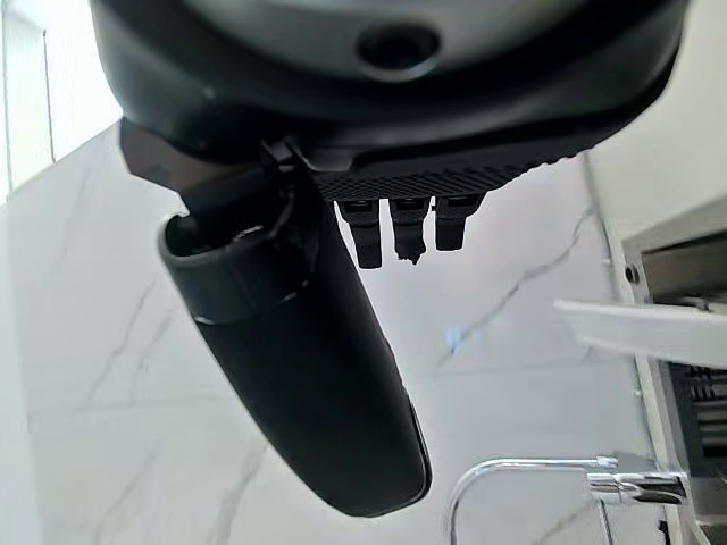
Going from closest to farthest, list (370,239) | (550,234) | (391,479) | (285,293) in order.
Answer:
(285,293), (391,479), (370,239), (550,234)

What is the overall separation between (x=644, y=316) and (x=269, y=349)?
0.825 feet

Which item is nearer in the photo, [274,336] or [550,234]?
[274,336]

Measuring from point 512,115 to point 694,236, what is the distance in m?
0.31

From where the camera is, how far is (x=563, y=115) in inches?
1.87

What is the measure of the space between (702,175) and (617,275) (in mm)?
265

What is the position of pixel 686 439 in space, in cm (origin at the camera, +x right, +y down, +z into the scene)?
(34.5, 16.4, 35.9)

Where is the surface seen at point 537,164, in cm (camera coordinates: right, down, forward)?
(3.2, -2.2, 6.2)

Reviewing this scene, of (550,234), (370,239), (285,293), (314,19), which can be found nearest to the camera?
(314,19)

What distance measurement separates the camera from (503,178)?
71 millimetres

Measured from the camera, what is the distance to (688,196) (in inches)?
11.24

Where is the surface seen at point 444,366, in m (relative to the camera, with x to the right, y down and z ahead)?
(0.142, 0.139, 0.587)

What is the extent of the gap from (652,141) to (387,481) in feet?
1.34

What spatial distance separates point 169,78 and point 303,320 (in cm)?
4.2

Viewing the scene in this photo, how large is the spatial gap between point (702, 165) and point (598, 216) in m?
0.26

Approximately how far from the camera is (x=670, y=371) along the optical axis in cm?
36.4

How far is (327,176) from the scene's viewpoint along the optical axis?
0.06 m

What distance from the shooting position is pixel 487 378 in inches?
22.00

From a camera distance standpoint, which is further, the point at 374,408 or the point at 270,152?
the point at 374,408

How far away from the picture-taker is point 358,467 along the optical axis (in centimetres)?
8.5

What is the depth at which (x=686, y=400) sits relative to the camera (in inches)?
14.13

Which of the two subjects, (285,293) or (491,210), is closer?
(285,293)

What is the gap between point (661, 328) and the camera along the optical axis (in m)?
0.21
